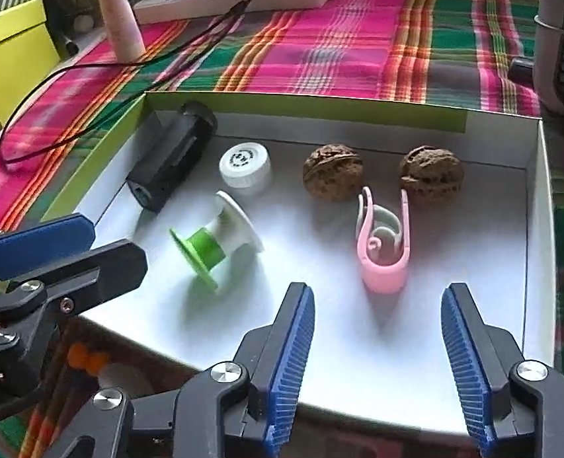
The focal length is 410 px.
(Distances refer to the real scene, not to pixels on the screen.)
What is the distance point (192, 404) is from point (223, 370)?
0.012m

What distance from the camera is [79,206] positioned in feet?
0.708

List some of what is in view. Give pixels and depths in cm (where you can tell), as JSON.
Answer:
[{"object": "walnuts", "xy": [334, 162], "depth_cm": 18.5}, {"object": "white tray", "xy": [535, 252]}]

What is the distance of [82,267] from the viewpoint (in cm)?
12.8

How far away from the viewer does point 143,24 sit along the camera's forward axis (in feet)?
1.468

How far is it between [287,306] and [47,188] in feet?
0.841

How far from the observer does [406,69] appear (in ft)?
0.827

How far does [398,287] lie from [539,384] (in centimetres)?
9.9

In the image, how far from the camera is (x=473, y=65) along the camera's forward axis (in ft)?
0.821

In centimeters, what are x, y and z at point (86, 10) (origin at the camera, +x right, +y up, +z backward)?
(-31.1, 30.6, -49.6)

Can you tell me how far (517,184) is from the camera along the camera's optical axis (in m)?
0.177

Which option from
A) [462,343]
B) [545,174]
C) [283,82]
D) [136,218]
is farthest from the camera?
[283,82]

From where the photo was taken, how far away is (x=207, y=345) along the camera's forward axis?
17.1 cm

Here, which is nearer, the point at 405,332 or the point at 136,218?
the point at 405,332

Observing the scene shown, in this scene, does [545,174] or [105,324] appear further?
[105,324]

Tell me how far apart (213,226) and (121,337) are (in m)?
0.063

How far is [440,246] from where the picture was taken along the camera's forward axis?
0.171 meters

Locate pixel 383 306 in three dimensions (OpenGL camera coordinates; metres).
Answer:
(0.041, -0.033, -0.162)
